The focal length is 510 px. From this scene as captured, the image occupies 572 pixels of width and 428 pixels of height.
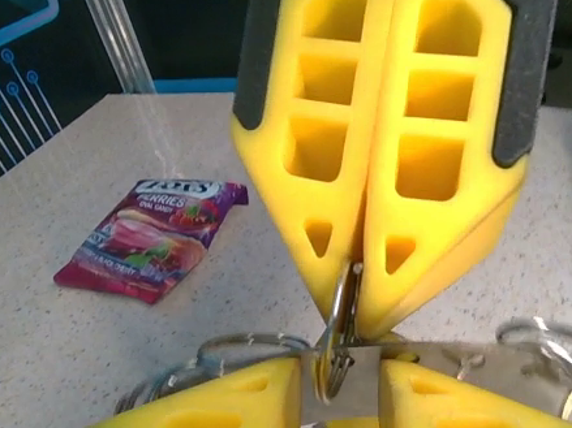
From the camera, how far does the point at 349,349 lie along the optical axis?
0.298ft

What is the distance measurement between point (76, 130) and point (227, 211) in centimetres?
38.1

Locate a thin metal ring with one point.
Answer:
(334, 361)

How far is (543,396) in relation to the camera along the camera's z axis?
94 mm

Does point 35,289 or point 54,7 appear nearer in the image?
point 35,289

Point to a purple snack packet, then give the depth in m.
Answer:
[155, 240], 0.478 m

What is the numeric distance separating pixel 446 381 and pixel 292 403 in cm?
2.5

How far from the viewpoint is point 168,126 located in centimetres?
71.8

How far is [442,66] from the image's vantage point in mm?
80

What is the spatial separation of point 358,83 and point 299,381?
51mm

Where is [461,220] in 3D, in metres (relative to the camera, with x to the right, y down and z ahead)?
(0.028, 0.001, 0.078)

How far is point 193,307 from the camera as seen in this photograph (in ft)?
1.419

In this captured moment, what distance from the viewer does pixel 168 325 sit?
16.63 inches

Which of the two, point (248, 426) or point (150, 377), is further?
point (150, 377)

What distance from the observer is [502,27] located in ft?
0.255

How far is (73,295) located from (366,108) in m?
0.453

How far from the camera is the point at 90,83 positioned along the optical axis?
82.6 centimetres

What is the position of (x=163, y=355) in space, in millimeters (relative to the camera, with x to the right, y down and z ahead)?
(-93, 108, 399)

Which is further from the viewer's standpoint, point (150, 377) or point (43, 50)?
point (43, 50)
